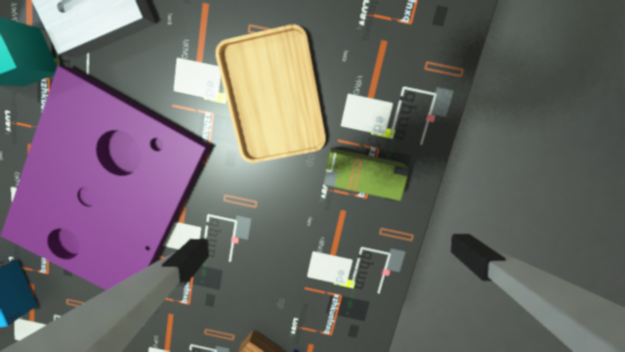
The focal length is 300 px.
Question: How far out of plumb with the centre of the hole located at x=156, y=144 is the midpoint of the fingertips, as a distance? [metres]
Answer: 0.16

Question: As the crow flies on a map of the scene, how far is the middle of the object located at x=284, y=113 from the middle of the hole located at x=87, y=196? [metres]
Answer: 0.20

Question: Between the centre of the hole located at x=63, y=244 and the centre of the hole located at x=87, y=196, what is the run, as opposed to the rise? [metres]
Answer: 0.06

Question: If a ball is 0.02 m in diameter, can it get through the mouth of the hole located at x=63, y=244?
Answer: Yes.

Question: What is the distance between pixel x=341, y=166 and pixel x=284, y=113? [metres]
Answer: 0.07

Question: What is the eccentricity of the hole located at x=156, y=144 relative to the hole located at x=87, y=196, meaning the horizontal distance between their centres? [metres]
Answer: 0.09

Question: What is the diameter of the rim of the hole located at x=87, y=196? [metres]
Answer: 0.02

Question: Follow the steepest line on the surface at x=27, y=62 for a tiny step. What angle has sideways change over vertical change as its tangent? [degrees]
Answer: 0

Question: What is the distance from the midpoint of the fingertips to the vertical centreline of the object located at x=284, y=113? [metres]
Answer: 0.08

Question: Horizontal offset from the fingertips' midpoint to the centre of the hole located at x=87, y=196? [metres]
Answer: 0.24

